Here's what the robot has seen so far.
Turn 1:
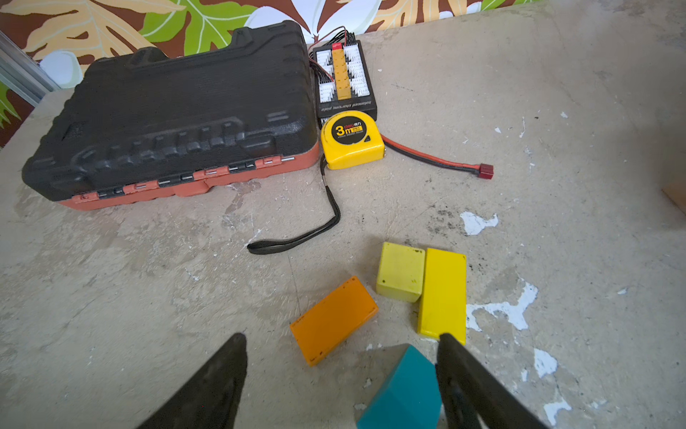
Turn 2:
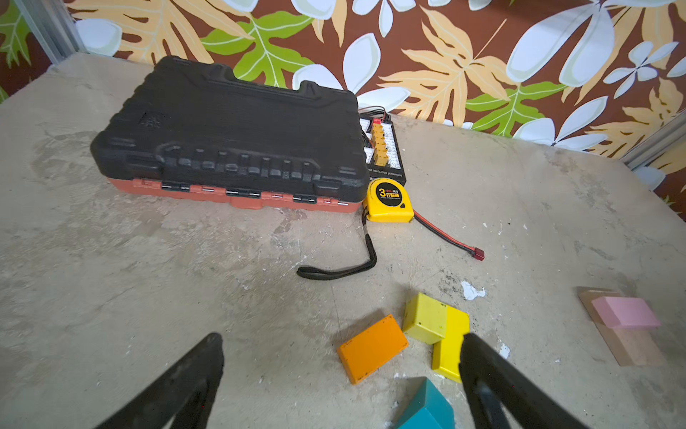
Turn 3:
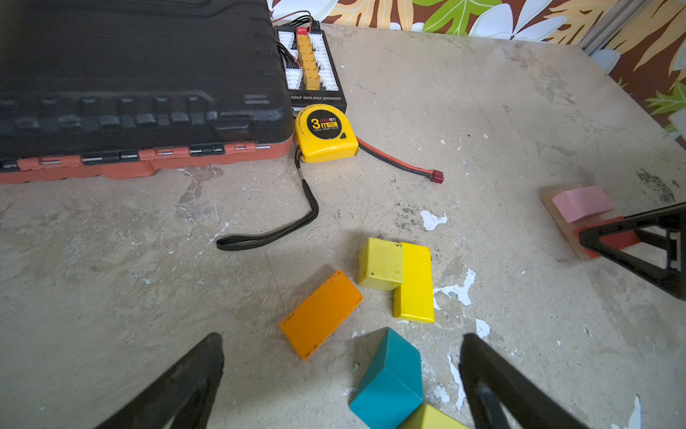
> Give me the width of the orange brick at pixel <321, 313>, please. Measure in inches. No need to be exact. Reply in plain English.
The width of the orange brick at pixel <321, 313> is 1 in.
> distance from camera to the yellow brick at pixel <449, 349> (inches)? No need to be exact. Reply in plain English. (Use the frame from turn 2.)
Along the camera's viewing axis, the yellow brick at pixel <449, 349> is 9 in out.
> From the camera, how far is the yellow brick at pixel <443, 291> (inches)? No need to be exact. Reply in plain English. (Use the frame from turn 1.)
Along the camera's viewing axis, the yellow brick at pixel <443, 291> is 7 in out.
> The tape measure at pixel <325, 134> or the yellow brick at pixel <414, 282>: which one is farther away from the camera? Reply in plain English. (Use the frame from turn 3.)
When the tape measure at pixel <325, 134> and the yellow brick at pixel <414, 282> are compared by camera distance, the farther is the tape measure.
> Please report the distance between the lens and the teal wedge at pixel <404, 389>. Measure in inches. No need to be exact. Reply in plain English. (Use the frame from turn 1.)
The teal wedge at pixel <404, 389> is at a depth of 5 in.
